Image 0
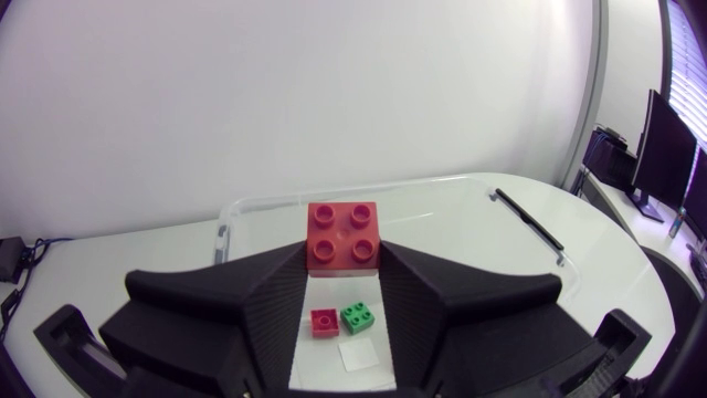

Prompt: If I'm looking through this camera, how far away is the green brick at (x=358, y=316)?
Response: 27.1 cm

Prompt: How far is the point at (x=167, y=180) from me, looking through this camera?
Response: 37.6 cm

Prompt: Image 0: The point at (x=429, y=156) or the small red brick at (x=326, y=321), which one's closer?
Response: The small red brick at (x=326, y=321)

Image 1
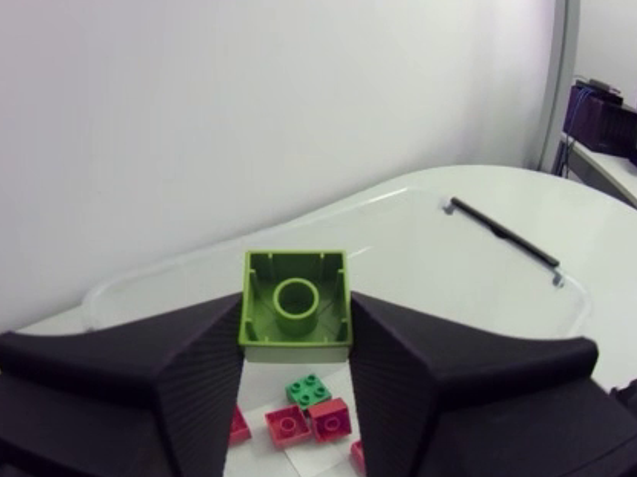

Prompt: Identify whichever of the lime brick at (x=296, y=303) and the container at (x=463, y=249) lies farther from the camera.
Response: The container

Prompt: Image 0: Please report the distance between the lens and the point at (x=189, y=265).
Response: 33.3 cm

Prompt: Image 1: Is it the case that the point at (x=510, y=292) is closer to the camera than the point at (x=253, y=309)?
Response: No

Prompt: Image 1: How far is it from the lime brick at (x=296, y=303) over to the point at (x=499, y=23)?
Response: 105.3 cm

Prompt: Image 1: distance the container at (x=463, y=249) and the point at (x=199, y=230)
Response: 36.1 cm

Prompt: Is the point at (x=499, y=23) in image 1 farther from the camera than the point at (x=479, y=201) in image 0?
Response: Yes

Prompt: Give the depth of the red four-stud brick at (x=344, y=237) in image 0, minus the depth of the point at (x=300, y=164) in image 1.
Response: -44.7 cm

